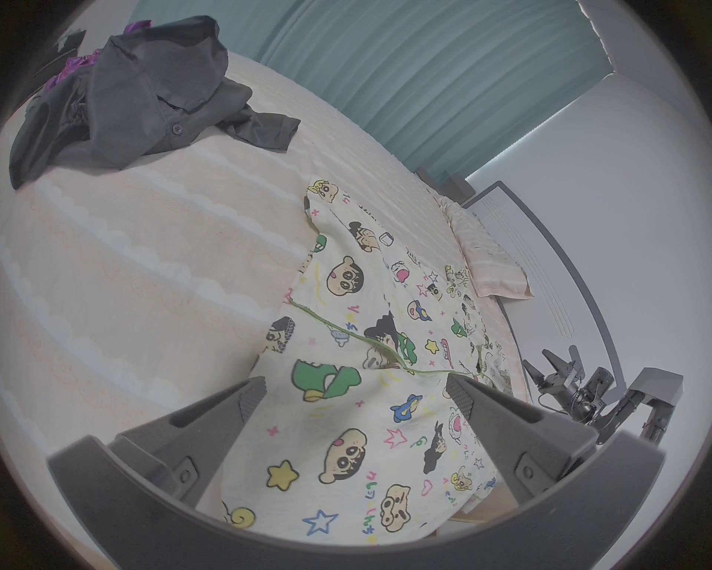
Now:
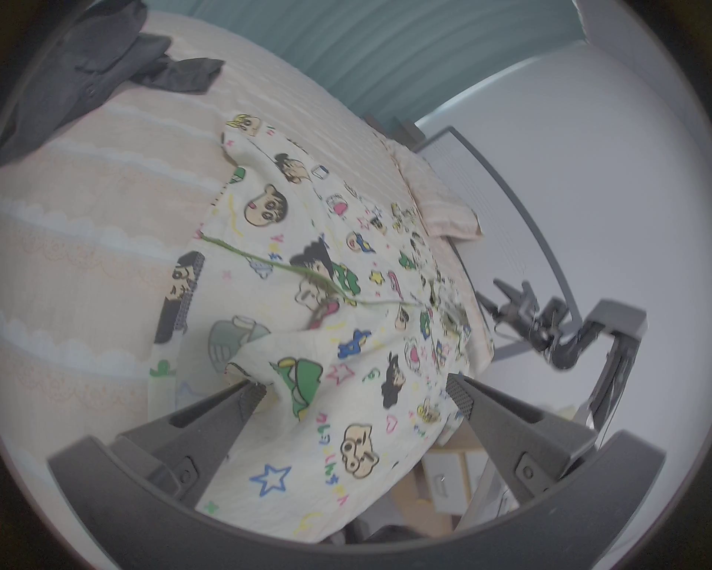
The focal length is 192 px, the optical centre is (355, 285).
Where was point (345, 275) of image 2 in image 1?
[404, 344]
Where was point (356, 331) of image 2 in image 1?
[410, 396]
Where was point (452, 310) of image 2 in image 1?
[497, 377]
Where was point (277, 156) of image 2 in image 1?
[351, 224]
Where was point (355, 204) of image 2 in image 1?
[415, 271]
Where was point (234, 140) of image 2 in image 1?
[319, 210]
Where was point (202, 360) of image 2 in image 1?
[282, 415]
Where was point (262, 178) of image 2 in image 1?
[341, 247]
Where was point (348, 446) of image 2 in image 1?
[388, 503]
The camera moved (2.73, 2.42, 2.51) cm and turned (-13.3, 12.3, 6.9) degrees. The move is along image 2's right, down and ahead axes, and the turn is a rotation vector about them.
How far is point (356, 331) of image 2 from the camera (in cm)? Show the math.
In image 1: (410, 396)
Lens distortion: too large to triangulate
Depth by eye ≈ 19.5 cm
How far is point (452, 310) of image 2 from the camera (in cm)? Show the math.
In image 1: (497, 377)
Lens distortion: too large to triangulate
Depth by eye ≈ 47.7 cm
